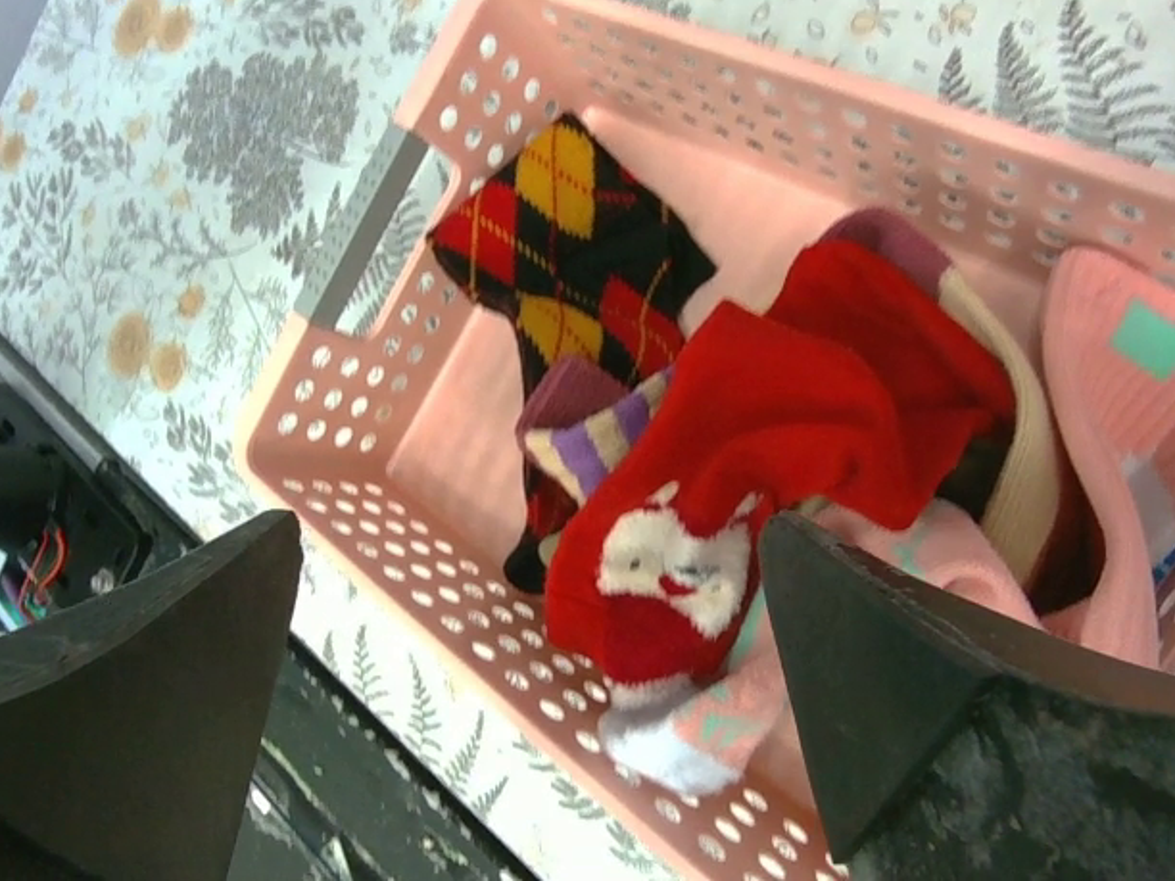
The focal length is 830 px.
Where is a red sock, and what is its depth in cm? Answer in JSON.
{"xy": [834, 392], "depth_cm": 20.5}
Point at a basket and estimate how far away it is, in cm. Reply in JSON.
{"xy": [375, 425], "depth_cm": 36.3}
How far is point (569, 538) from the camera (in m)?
0.261
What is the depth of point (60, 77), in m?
0.573
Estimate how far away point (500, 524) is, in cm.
35.0
